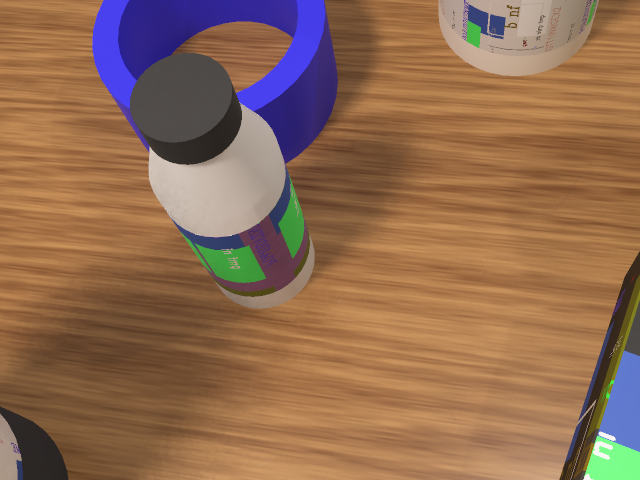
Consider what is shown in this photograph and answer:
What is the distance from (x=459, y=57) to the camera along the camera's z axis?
1.237 ft

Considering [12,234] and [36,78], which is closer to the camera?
[12,234]

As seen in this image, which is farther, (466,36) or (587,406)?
(466,36)

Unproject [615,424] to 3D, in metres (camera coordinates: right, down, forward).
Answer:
(0.086, 0.054, 0.242)

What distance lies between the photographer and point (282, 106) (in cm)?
33.1

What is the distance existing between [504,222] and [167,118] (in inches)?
6.43

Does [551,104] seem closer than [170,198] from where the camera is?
No

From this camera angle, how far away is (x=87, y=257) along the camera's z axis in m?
0.361

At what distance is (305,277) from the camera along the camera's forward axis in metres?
0.338

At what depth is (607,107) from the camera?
0.357 metres

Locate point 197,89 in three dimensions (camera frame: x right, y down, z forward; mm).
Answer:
(-35, -43, 237)

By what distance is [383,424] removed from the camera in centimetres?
31.6

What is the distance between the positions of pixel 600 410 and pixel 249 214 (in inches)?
4.84

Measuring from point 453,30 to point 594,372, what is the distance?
0.158 meters

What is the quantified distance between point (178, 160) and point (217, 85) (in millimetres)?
24

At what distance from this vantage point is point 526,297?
1.079ft

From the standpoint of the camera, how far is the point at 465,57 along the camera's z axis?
1.224 feet
